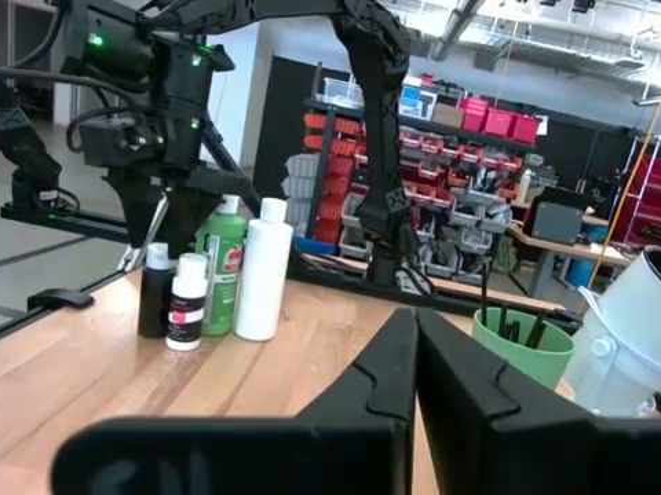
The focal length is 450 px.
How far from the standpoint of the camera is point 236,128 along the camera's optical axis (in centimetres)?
427.1

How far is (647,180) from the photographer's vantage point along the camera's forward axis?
3.520 m

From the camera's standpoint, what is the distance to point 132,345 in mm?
474

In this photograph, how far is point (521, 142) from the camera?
211.7 centimetres

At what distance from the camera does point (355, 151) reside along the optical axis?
2429 millimetres

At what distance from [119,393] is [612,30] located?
4.848 m

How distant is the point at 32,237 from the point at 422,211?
248.7 centimetres

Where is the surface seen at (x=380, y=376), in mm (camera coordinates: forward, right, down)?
(70, 8, 20)

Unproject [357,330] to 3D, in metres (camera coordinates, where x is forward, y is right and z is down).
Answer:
(0.600, 0.037, 0.112)

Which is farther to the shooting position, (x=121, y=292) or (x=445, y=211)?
(x=445, y=211)

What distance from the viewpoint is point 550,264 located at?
2.400m

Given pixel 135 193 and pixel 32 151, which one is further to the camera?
pixel 32 151

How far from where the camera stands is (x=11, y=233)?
3004mm

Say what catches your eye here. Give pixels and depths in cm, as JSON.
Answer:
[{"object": "green bottle", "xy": [219, 268], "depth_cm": 49.5}]

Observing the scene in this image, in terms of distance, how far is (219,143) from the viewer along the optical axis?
28.21 inches

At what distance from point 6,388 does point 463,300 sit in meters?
0.609

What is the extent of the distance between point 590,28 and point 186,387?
187.40 inches

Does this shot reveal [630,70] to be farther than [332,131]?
Yes
